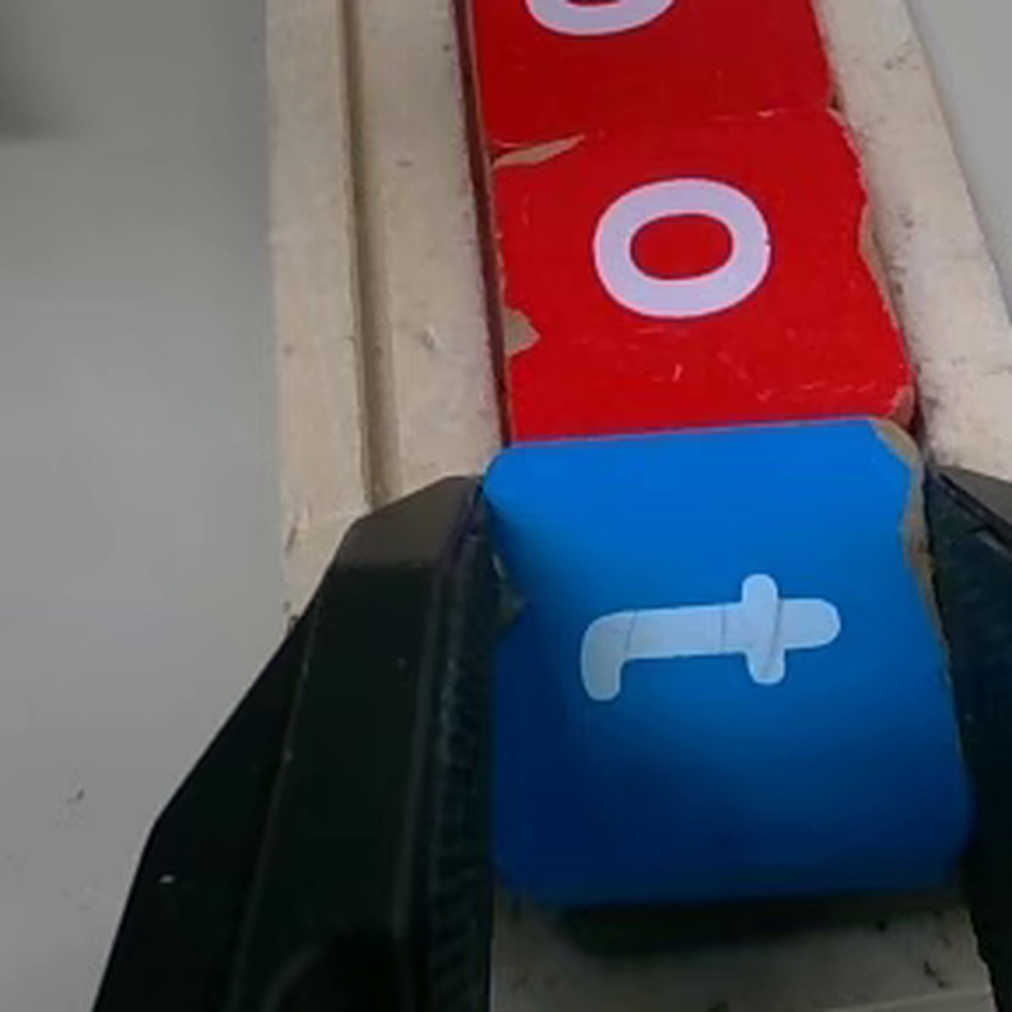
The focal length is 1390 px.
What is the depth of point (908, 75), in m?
0.13
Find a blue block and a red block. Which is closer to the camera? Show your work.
Blue block: pixel (747, 737), depth ≈ 8.5 cm
Red block: pixel (684, 271), depth ≈ 11.0 cm
Depths: 8.5 < 11.0
Closer to the camera: blue block
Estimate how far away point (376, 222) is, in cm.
12.5
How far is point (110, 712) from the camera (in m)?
0.11
